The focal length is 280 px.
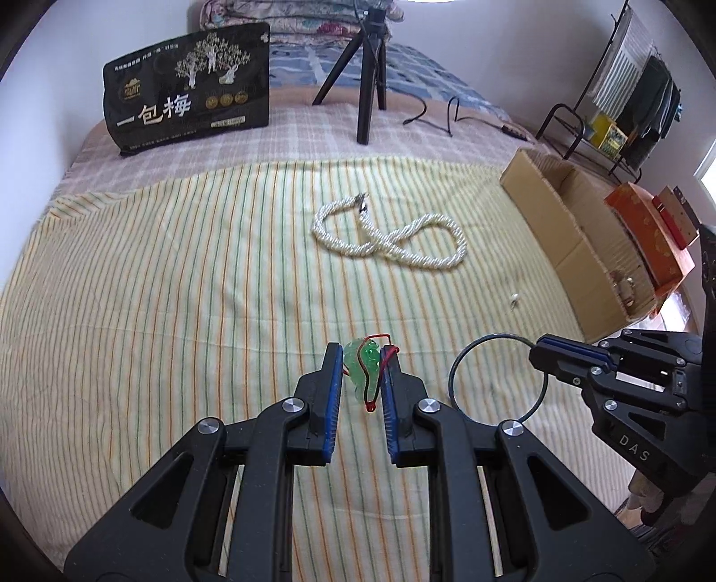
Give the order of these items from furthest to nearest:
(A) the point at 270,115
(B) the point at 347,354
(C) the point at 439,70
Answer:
(C) the point at 439,70 → (A) the point at 270,115 → (B) the point at 347,354

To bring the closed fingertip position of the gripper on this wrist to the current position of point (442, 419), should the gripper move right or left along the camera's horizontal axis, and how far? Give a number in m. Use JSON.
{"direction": "right", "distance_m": 0.025}

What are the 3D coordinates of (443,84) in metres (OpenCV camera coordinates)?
(0.261, -0.610, 0.662)

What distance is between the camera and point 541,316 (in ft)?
0.74

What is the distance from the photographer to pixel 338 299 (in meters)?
0.20

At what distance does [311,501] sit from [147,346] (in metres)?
0.15

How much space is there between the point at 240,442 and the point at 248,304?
0.428 feet

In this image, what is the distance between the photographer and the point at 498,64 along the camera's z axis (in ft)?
3.93

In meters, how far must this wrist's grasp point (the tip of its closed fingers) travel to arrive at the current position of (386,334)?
0.06

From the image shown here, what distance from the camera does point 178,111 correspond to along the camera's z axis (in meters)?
0.24

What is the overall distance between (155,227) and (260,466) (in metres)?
0.24

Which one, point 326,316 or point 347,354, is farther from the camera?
point 326,316

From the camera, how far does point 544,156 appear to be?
1.000 feet

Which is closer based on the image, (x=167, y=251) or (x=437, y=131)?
(x=167, y=251)

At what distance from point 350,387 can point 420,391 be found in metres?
0.09

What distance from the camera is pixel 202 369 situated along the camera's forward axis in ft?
0.50

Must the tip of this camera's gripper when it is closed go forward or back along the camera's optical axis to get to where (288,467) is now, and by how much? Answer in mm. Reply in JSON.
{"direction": "back", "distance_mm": 73}

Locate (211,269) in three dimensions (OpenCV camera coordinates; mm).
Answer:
(-113, -10, 191)

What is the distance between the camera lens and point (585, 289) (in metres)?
0.22

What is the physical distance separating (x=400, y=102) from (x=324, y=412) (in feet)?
1.71

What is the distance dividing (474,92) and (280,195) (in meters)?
0.86

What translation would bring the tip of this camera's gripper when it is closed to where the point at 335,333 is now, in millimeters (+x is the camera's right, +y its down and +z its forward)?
(-16, 0, 55)

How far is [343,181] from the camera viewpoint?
0.27 meters

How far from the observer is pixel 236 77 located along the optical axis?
0.25 meters

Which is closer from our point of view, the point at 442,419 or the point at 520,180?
the point at 442,419

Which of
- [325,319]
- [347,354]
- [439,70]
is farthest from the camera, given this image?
[439,70]

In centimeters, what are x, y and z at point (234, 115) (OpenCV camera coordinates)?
(-16.2, -21.6, 28.3)
